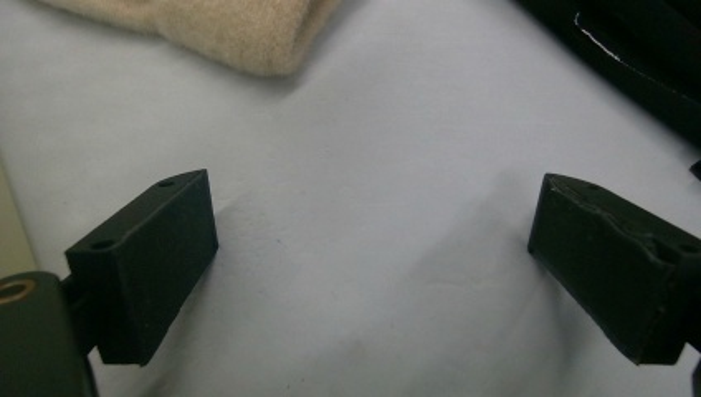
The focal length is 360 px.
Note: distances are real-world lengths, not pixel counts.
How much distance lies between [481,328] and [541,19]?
0.12m

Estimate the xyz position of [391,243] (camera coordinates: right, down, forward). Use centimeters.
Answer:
(1.2, 1.3, 10.0)

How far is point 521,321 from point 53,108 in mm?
155

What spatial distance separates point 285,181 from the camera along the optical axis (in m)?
0.11

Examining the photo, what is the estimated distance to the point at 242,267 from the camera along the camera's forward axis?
0.314 ft

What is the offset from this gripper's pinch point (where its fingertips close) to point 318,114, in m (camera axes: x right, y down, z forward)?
(-0.021, -0.034, 0.006)

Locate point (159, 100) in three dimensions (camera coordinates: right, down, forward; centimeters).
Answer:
(-6.3, -3.2, 11.8)

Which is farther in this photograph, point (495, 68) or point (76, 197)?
point (495, 68)

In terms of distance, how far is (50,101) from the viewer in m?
0.12

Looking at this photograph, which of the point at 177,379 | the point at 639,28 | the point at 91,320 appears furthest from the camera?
the point at 639,28

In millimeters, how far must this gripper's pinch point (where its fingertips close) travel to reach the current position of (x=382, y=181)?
12

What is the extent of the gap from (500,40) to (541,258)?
94 millimetres

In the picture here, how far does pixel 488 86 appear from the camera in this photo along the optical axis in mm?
127

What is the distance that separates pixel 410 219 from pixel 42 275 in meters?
0.08

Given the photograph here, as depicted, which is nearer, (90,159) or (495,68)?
(90,159)

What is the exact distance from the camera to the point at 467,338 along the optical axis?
0.09 meters

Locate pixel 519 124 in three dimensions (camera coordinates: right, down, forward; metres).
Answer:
(0.058, -0.025, 0.120)

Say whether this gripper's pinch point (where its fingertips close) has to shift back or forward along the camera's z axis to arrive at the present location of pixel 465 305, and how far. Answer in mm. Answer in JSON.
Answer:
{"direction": "back", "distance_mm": 19}

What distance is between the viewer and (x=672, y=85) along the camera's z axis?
4.84 inches

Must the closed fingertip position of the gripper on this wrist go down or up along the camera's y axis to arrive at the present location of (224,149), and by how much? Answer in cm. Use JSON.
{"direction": "up", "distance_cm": 2.2}

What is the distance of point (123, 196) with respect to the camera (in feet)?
0.34

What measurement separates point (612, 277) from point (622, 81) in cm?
11.0

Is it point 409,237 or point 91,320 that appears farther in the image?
point 409,237

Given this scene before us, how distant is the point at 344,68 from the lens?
127 mm

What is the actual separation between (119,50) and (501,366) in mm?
157

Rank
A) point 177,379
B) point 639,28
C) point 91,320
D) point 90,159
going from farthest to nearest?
point 639,28 > point 90,159 > point 177,379 > point 91,320

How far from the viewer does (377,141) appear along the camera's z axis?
11.5cm
